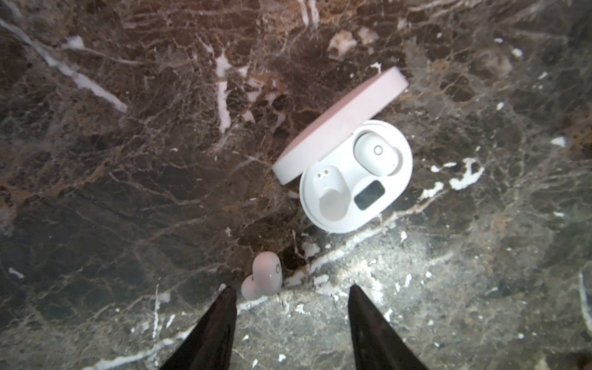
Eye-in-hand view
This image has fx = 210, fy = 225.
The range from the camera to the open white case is 0.103 m.
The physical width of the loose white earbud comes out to 0.017 m.
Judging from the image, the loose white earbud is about 0.030 m long.
